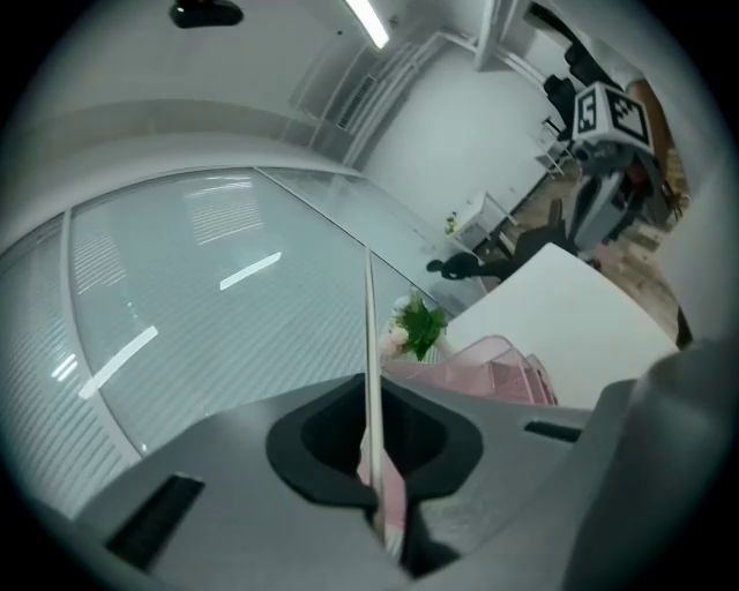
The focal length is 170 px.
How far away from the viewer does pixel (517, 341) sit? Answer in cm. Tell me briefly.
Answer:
Looking through the camera, pixel (517, 341) is about 41.8 cm away.
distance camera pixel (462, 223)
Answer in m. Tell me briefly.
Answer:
The camera is separated from pixel (462, 223) by 2.054 m.
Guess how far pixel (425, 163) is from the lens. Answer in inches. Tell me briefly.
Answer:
In camera coordinates, pixel (425, 163) has a depth of 98.0 in.
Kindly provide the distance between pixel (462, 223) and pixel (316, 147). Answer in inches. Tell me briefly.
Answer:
Pixel (462, 223) and pixel (316, 147) are 100.3 in apart.
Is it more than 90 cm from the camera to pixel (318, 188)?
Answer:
Yes.
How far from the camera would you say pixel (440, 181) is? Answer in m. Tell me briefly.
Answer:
Pixel (440, 181) has a depth from the camera of 2.557 m.
